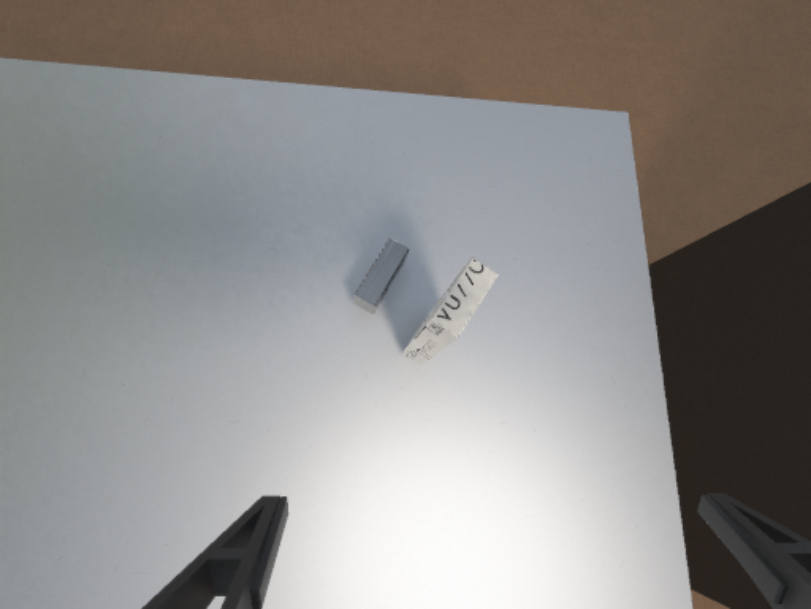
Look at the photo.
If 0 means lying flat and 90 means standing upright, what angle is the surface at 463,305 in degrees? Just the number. 0
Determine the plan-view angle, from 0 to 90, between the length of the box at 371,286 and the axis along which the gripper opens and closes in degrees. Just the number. 61
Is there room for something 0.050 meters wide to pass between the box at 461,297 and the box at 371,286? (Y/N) N
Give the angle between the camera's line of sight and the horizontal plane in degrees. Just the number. 74
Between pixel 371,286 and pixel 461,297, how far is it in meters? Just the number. 0.111
